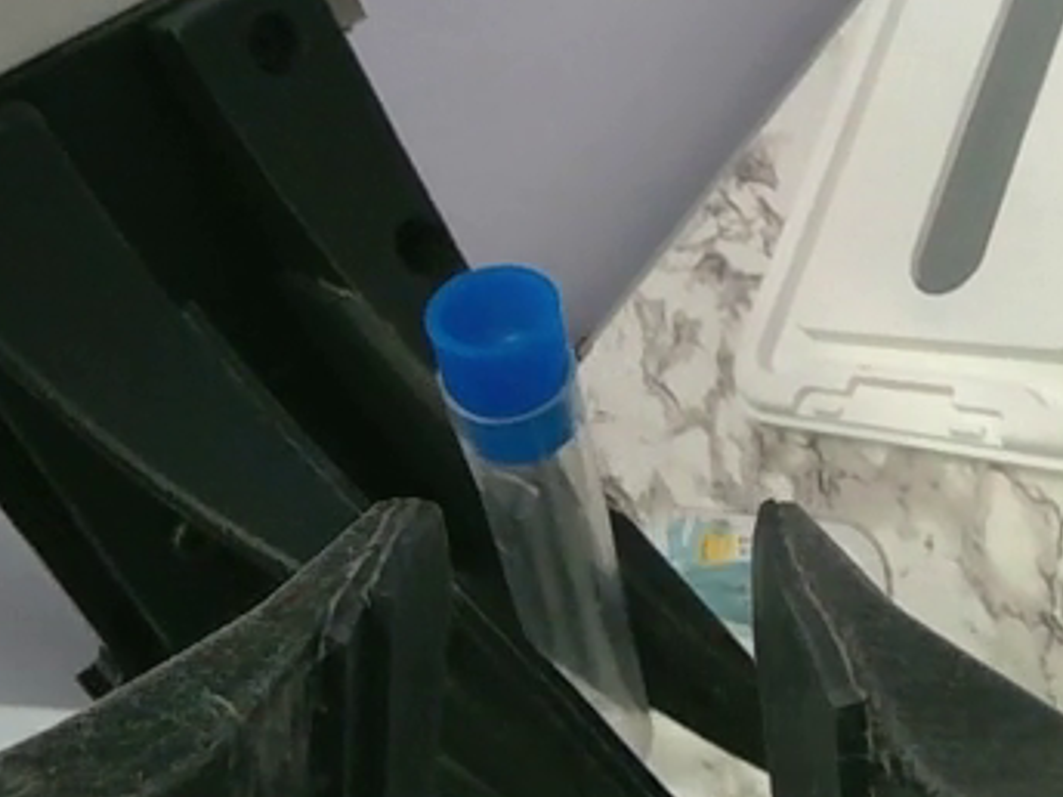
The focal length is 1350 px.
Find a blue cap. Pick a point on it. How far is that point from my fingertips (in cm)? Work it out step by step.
Where the fingertips would meet: pixel (596, 527), depth: about 14.9 cm
Blue cap: pixel (495, 310), depth: about 13.1 cm
Ahead = object depth - fingertip depth = 13.1 - 14.9 = -1.8 cm
Right of the fingertips: about -0.9 cm
Down from the fingertips: about -2.3 cm
Total distance = sqrt(ahead^2 + right^2 + down^2) = sqrt((-1.8)^2 + (-0.9)^2 + (-2.3)^2) = 3.1 cm
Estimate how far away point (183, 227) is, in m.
0.177
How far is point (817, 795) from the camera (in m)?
0.098
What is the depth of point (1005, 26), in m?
0.568
